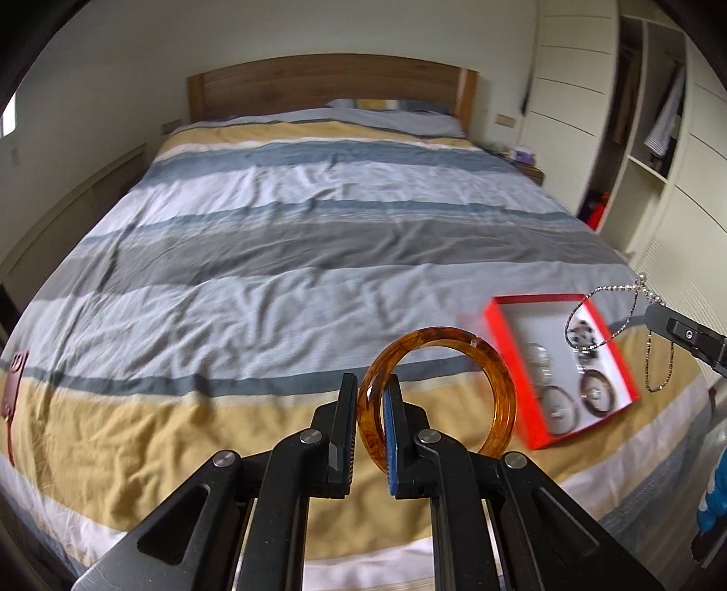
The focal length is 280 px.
depth from camera for the point at (166, 488)
No need to be exact.

0.18 m.

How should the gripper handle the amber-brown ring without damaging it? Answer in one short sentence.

Hold it by the rim with a gentle, steady grip so it doesn't crack or slip.

The striped duvet @ (273, 255): more than 0.2 m from the lens or not? Return a boolean.

True

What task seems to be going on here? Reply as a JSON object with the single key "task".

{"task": "sorting jewelry into or out of a box on a bed"}

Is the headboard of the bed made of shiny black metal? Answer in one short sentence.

No, the headboard is brown and looks like wood.

